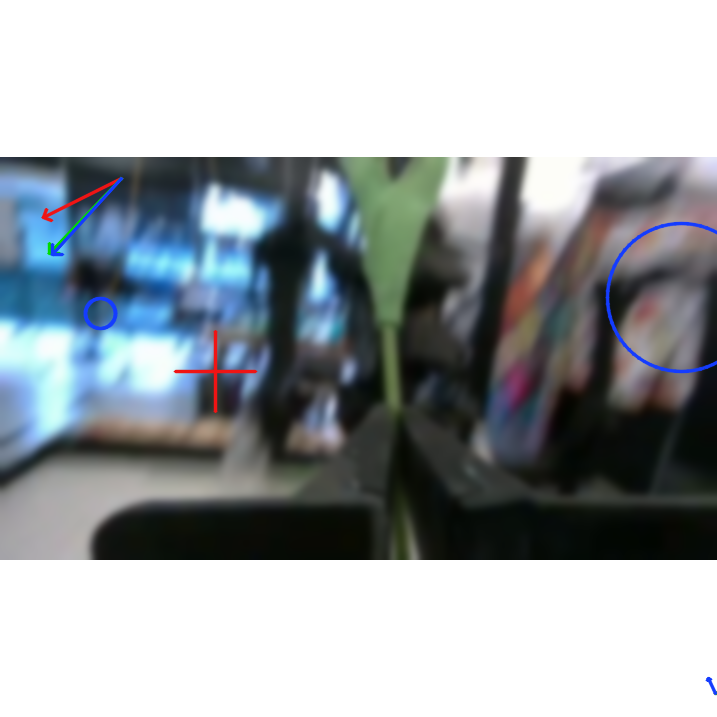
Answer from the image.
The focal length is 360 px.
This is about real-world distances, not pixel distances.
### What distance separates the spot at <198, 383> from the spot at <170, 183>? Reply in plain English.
approx 2.78 m

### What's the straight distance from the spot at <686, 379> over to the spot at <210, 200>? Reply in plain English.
About 4.44 m, straight-line.

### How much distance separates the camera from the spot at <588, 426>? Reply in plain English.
Estimated at 0.71 m.

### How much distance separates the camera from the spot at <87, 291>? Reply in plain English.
Close to 4.01 m.

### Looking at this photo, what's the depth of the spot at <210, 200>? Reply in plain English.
Approximately 4.04 m.

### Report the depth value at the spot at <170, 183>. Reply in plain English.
Roughly 3.98 m from the viewpoint.

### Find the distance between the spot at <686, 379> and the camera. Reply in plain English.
Its depth is about 1.82 m.

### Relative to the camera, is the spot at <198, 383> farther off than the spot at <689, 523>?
Yes.

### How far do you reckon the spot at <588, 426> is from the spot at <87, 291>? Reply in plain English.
Close to 4.90 m.

